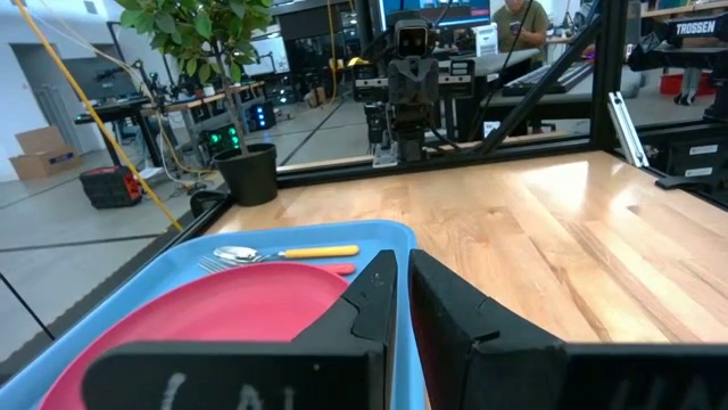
With respect to the gripper, is the spoon @ (284, 253) located on the left or on the right?
A. right
B. left
=> B
How far forward of the tool tip is the spoon @ (284, 253), along the tool axis?
A. 19.2 cm
B. 35.7 cm
=> B
